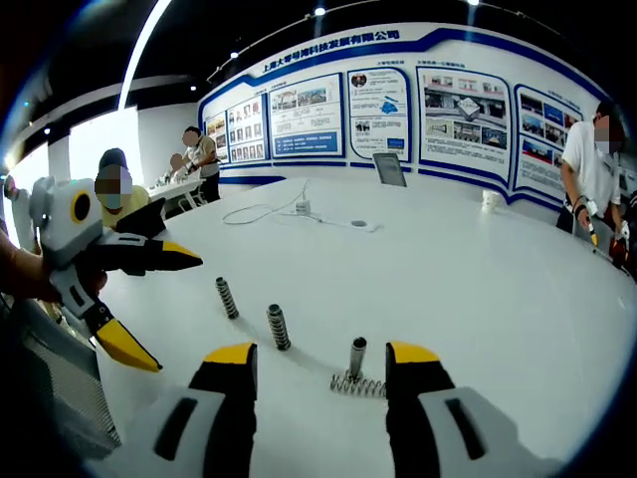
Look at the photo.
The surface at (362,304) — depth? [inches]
10.3 in from the camera.
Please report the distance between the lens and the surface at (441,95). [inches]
Maybe 53.5 in.
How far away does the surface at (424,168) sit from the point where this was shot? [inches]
71.8 in or so.
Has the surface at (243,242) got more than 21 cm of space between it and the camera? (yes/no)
Yes
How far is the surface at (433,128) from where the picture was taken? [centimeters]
That's 158.2 cm.
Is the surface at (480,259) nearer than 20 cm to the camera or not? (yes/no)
No
